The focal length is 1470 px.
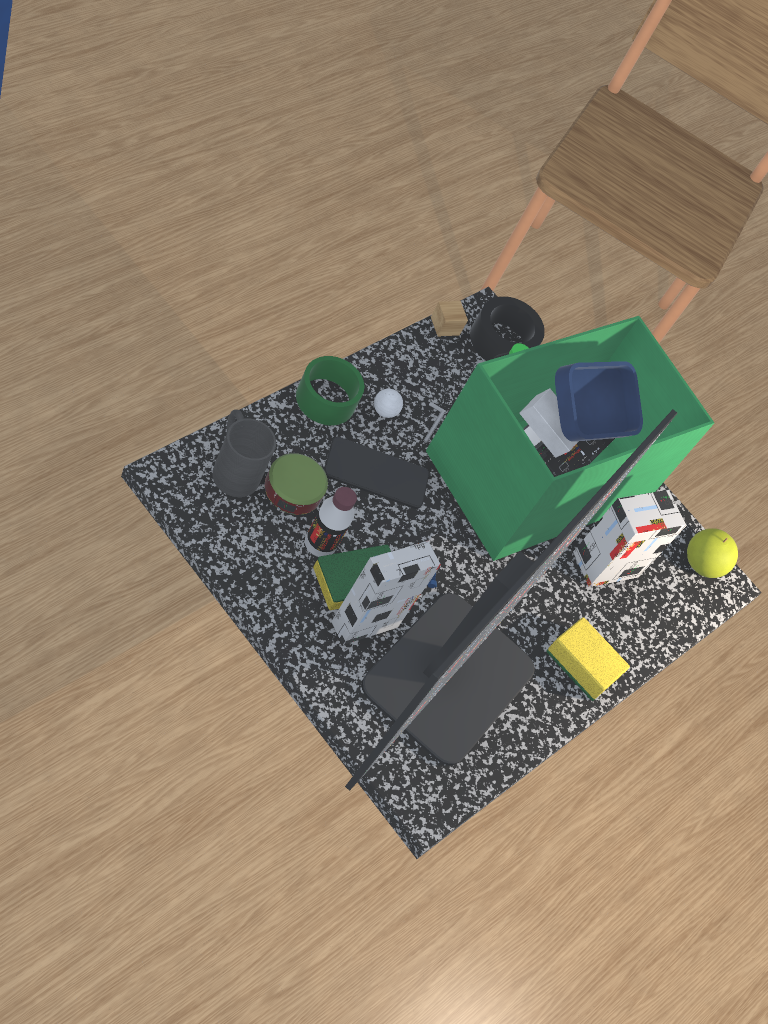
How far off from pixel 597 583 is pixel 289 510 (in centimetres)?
46.9

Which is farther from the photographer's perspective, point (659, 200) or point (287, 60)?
point (287, 60)

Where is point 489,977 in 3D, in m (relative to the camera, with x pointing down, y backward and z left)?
(0.836, -2.648, -0.190)

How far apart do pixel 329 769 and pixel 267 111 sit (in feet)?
5.62

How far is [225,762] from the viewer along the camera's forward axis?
2.71 meters

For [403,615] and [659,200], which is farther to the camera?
[659,200]

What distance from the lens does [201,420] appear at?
308.7 centimetres

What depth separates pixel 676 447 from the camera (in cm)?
211.1

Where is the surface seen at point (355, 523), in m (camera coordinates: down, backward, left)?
(0.016, -2.092, 0.040)

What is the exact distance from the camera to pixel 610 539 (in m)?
2.09

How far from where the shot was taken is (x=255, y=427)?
202.4cm

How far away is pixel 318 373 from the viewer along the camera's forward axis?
219.3 centimetres

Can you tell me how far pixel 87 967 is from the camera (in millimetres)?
2444

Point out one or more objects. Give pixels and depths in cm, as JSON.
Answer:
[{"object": "bottle", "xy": [331, 522], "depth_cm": 197.3}]

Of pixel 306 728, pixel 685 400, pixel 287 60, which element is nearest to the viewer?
pixel 685 400

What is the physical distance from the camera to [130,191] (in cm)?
335.5

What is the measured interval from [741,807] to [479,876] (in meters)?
0.61

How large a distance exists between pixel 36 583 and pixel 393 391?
3.107ft
